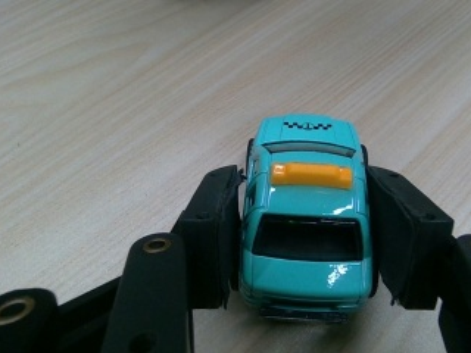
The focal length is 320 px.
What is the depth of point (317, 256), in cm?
7.5
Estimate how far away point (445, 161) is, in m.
0.127
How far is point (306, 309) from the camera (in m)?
0.077
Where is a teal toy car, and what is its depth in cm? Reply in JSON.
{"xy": [306, 281], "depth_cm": 7.3}
